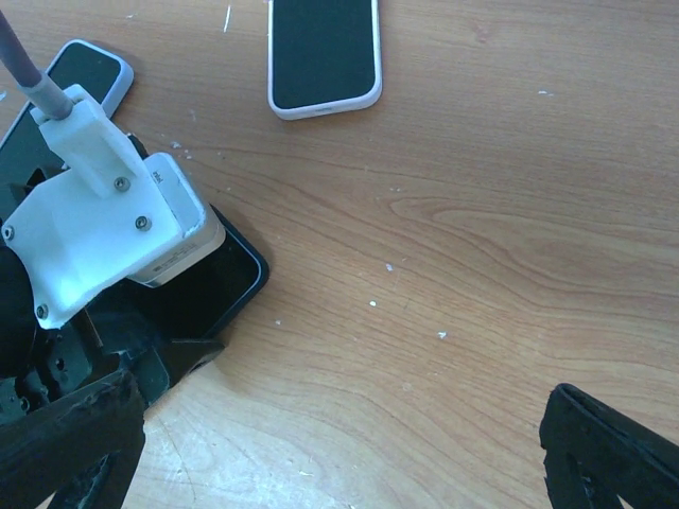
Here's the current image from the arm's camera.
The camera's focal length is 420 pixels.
- approach-axis distance from the jaw tips to the phone seen at column 324, row 42: 24 centimetres.
- offset from gripper axis to the phone seen at column 324, row 42: 1 centimetre left and 7 centimetres up.
